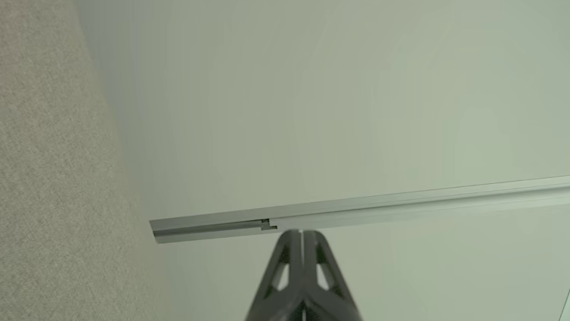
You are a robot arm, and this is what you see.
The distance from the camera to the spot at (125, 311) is 310 mm.
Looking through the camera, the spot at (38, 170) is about 232 mm away.
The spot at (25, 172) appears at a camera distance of 218 mm.
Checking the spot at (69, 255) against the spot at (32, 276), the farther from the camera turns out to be the spot at (69, 255).
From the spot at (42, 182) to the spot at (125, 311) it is 137 mm.
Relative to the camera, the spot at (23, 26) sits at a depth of 238 mm.
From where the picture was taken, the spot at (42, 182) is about 233 mm away.
